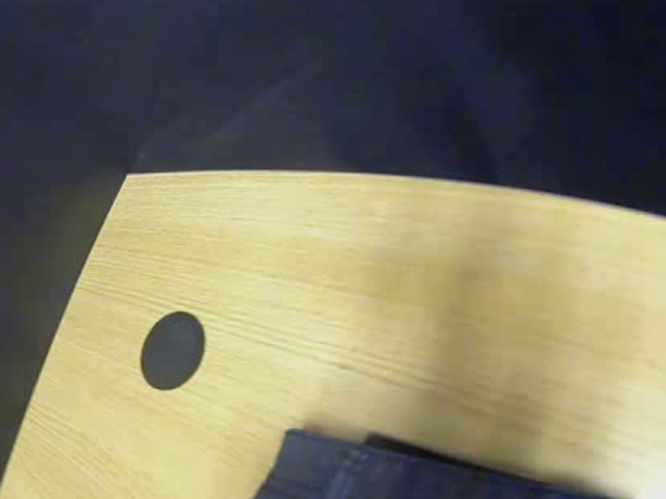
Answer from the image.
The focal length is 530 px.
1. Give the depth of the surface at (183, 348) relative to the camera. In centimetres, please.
about 29.5cm
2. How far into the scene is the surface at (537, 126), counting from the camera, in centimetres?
about 58.7cm
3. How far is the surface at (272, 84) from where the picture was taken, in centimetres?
about 43.1cm
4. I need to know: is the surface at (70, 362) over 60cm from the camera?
no
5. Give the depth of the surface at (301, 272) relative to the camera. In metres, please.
about 0.286m
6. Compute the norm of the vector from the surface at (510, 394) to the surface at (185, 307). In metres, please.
about 0.198m
